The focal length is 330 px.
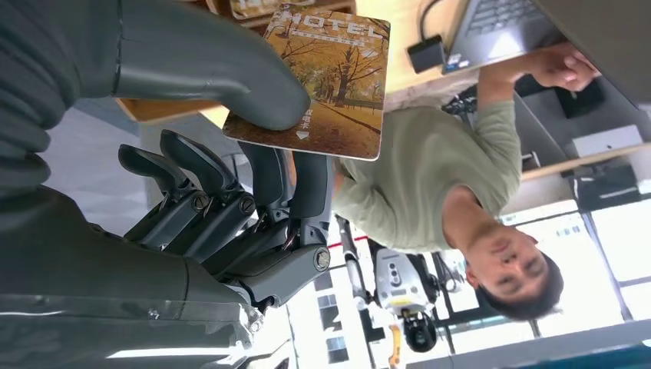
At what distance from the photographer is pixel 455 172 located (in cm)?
78.0

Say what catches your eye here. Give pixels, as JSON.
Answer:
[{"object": "card", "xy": [322, 81]}]

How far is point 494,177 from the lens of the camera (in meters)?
0.787

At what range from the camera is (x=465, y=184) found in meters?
0.776
